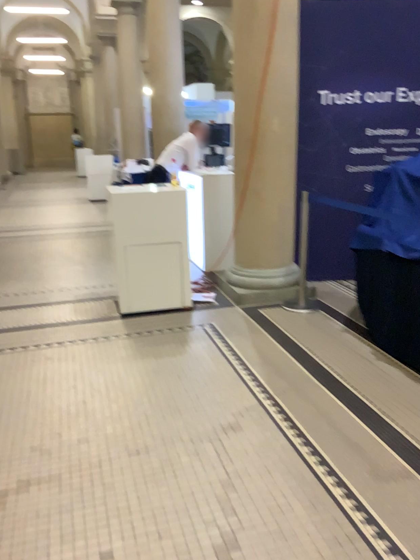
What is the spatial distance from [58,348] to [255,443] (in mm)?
1775

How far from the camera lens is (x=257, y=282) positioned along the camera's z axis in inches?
184

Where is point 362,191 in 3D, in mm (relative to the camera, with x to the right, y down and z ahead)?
(1331, -780, 4763)

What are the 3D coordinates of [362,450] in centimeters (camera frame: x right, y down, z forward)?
(69, 78, 247)

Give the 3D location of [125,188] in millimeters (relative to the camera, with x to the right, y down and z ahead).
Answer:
(-685, -741, 4418)

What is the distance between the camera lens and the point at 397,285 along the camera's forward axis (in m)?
3.37

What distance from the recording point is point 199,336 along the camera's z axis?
396 cm

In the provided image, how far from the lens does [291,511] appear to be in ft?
6.83

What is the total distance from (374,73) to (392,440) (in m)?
3.40

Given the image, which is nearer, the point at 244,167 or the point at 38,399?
the point at 38,399

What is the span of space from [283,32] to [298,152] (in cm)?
108

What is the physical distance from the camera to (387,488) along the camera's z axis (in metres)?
2.21

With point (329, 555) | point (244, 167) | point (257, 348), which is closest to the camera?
point (329, 555)

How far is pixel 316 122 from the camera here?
16.0 feet

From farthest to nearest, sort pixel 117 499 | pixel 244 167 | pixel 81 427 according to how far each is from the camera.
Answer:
pixel 244 167 → pixel 81 427 → pixel 117 499

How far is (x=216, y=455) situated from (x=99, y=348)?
155cm

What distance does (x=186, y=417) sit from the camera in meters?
2.81

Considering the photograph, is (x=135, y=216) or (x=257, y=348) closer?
(x=257, y=348)

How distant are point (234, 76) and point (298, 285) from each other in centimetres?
180

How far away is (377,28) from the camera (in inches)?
183

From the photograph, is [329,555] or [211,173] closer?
[329,555]

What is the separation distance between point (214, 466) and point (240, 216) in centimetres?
270

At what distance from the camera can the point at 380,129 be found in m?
4.85
